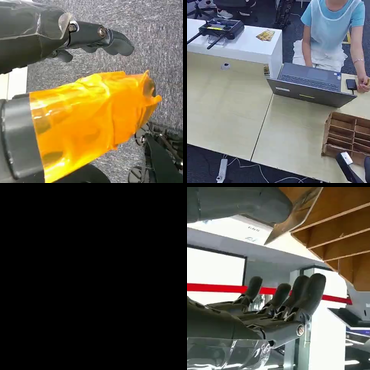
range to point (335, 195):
0.14 metres
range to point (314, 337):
3.39 metres
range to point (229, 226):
0.32 metres
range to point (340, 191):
0.14 metres
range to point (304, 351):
3.47 metres
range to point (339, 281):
3.95 metres
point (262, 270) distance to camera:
4.17 metres
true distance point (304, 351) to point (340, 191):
3.70 metres
